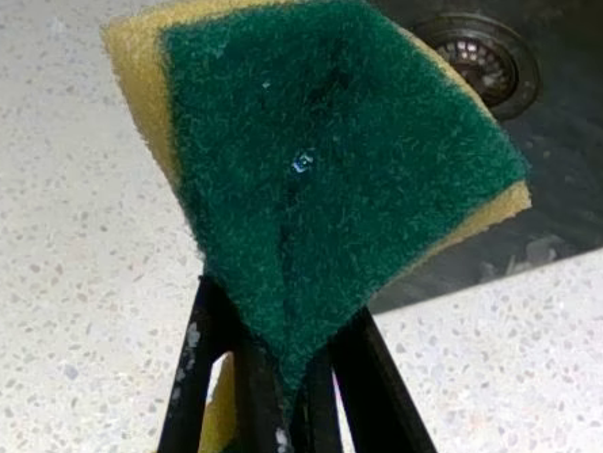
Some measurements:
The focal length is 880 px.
Straight-line distance, the surface at <594, 324> to the surface at <563, 92>? Round it. Answer in a sentence.
Measured in 3D, the distance from the surface at <594, 324> to the surface at <563, 92> is 0.43 meters.
Between the surface at <145, 284> and the surface at <23, 358>, how far is it? Round it. Answer in a sentence.
The estimated distance from the surface at <145, 284> to the surface at <23, 358> is 0.05 meters.
Need depth of the surface at <4, 64> from the camera. Round it. Answer in a sentence.
The range from the camera to the surface at <4, 64> is 0.39 meters.
I need to know: is the surface at <23, 358> over 0.2 meters from the camera? Answer yes or no.
yes
